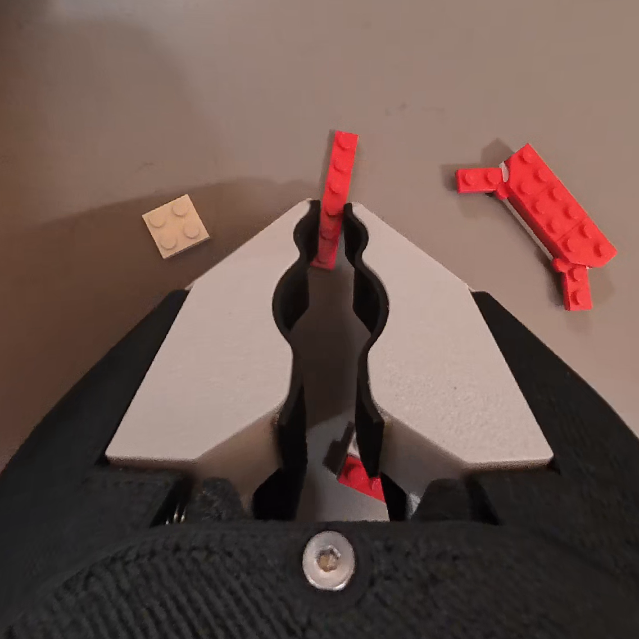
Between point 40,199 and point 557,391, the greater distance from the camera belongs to point 40,199.
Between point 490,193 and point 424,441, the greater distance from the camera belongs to point 490,193.
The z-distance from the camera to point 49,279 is 0.147 meters.
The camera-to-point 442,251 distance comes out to 0.155 meters.
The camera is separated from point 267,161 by 0.150 meters.
